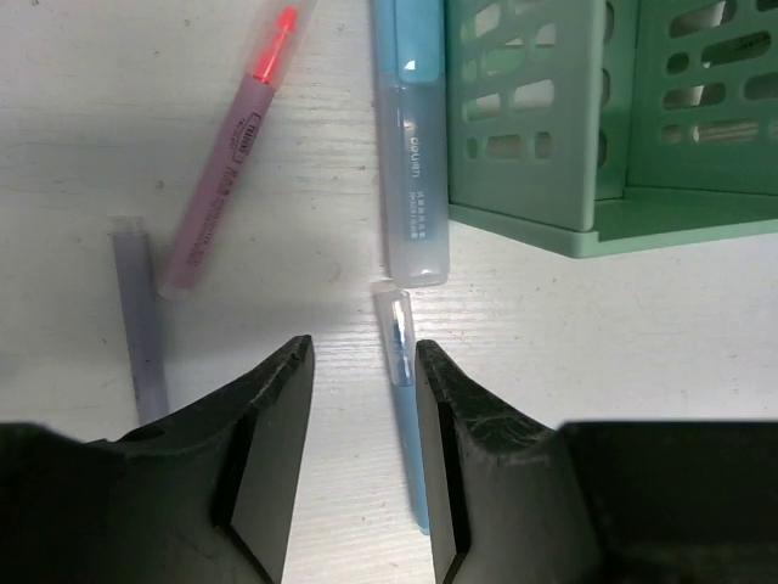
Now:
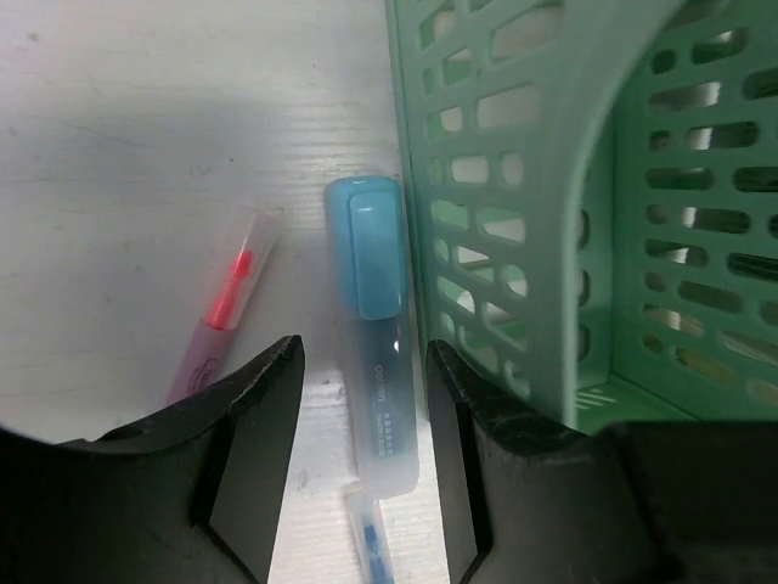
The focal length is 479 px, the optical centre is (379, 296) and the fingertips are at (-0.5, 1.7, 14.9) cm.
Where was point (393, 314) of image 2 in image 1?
[431, 79]
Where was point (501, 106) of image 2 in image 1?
out of view
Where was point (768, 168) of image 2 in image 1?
out of view
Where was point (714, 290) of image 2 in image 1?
[740, 40]
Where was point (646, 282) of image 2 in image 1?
[668, 68]
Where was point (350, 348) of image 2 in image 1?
[386, 117]
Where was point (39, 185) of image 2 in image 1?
out of view
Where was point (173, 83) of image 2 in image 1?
out of view
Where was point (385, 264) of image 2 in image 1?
[425, 23]
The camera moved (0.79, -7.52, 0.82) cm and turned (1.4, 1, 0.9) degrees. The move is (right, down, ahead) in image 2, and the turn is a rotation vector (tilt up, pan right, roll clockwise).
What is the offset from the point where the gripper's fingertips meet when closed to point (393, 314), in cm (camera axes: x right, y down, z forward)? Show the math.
In image 1: (431, 79)
Lens distortion: small
Corrected for the turn = (431, 79) rotated by (-1.4, -1, -0.9) degrees = (419, 93)
Parallax in y = 93 - 314 = -221 px
Pixels from centre = 93 - 296 = -203 px
Depth = (focal length · move down - pixels from centre · move ahead) / parallax = (479 · (-7.52) - (-203) · 0.82) / (-221) = (-3602.08 - (-166.46)) / (-221) = -3435.62 / (-221) = 15.5 cm
Right of the camera = (x - centre x) · depth / focal length = (393 - 379) · 15.5 / 479 = 0.5 cm
Down from the camera = (y - centre y) · depth / focal length = (314 - 296) · 15.5 / 479 = 0.6 cm
Offset = (right, down, depth) - fingertips = (0.5, 0.6, 15.5) - (-0.5, 1.7, 14.9) = (1.0, -1.1, 0.6) cm
Between the fingers? maybe
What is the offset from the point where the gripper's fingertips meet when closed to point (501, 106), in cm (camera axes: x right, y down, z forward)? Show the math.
In image 1: out of view, so can't triangulate
Depth by eye ≈ 16.0 cm
Right of the camera = (x - centre x) · depth / focal length = (501 - 379) · 16.0 / 479 = 4.1 cm
Down from the camera = (y - centre y) · depth / focal length = (106 - 296) · 16.0 / 479 = -6.3 cm
Offset = (right, down, depth) - fingertips = (4.1, -6.3, 16.0) - (-0.5, 1.7, 14.9) = (4.6, -8.0, 1.1) cm
Between the fingers? no
